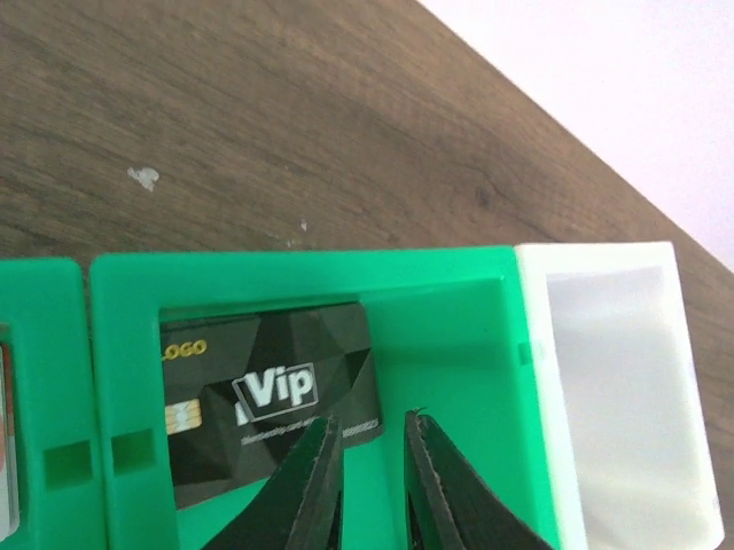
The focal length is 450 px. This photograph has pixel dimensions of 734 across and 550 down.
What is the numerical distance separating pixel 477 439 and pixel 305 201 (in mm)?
117

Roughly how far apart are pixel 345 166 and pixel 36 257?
0.12m

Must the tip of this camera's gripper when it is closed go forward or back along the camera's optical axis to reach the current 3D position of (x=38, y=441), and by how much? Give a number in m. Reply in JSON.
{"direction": "back", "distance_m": 0.024}

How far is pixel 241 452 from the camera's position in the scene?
5.89 inches

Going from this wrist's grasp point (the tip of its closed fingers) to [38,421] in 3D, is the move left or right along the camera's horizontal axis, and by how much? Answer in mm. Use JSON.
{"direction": "left", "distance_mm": 54}

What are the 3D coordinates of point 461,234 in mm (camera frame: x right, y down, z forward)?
(49, -24, 246)

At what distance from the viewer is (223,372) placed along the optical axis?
0.485ft

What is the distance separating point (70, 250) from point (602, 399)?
0.827 feet

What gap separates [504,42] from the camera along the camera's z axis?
0.27m

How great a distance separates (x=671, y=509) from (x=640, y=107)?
0.24 metres

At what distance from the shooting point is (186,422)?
0.14m

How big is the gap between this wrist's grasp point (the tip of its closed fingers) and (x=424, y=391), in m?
0.08

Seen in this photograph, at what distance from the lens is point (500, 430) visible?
0.15 m

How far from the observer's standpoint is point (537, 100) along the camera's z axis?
0.997ft

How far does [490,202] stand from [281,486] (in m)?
0.23

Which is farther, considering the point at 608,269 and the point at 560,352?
the point at 560,352

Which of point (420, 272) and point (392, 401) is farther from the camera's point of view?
point (392, 401)

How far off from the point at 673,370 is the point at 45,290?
24.6 cm

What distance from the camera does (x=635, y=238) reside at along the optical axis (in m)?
0.36

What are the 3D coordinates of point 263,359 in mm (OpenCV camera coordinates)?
(-38, 28, 156)

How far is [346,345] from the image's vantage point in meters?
0.18

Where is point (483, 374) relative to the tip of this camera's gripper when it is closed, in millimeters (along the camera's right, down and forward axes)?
(37, -3, 55)

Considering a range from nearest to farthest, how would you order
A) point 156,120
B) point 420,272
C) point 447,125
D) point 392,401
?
point 420,272 < point 156,120 < point 392,401 < point 447,125

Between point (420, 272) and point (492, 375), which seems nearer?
point (420, 272)

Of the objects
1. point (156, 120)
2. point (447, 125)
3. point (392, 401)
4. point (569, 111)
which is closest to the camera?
point (156, 120)

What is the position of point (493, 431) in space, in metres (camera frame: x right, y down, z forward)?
(0.040, 0.051, 0.149)

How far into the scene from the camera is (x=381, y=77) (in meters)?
0.23
